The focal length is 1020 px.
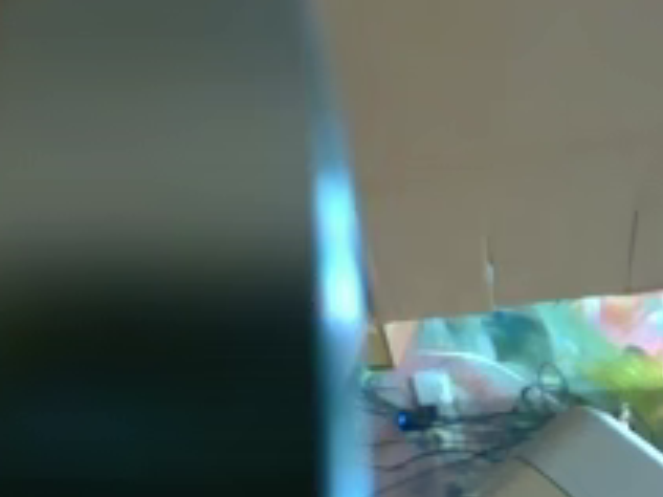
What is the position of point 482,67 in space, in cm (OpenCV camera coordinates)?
(11.1, -13.7, 78.0)

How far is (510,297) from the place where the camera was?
2.869ft

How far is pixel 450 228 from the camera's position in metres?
0.851

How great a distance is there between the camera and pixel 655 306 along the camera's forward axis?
2.266 m

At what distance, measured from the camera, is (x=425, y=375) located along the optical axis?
243.8cm

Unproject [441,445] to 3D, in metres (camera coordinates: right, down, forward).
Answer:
(0.250, 0.461, 2.496)

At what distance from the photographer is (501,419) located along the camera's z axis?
2.451 meters

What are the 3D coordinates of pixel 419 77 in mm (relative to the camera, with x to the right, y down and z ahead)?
(66, -133, 794)

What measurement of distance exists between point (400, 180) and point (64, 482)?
0.801 meters

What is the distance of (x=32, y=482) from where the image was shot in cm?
4.5

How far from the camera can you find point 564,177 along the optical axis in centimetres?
80.9

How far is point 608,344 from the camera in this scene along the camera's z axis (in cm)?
232.5

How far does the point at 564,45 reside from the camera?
2.489ft
